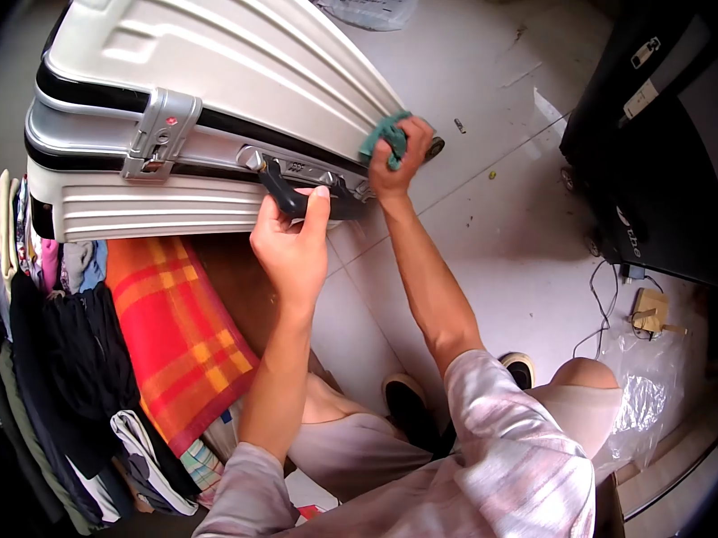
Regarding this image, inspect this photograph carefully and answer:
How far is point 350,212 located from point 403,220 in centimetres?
32.6

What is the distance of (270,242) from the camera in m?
0.241

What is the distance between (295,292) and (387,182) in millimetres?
205

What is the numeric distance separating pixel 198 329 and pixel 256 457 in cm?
31.3

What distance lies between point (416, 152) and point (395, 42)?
0.528 meters

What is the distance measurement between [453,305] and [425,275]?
0.057m

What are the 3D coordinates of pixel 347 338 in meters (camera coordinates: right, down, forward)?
(-0.031, 0.186, 0.723)

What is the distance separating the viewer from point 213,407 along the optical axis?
0.410m

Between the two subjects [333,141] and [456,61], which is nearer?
[333,141]

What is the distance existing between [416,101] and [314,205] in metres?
0.516

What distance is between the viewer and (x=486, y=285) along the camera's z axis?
0.564 m

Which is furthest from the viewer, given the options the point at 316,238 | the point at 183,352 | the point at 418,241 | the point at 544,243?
the point at 544,243

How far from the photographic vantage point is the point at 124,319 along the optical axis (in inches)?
14.48

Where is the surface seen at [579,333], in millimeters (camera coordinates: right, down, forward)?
(518, 158, 480)

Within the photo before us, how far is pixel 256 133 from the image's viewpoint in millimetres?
217

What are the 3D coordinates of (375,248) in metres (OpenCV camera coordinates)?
(0.041, -0.050, 0.681)

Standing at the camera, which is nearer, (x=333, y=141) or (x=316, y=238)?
(x=316, y=238)

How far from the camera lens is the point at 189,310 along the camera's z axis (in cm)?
48.2

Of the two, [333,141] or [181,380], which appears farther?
[181,380]

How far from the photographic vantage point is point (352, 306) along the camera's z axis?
707mm

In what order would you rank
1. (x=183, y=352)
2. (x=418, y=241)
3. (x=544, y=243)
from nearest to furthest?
(x=418, y=241) → (x=183, y=352) → (x=544, y=243)

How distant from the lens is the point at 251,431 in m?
0.286

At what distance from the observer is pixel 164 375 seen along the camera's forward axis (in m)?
0.366
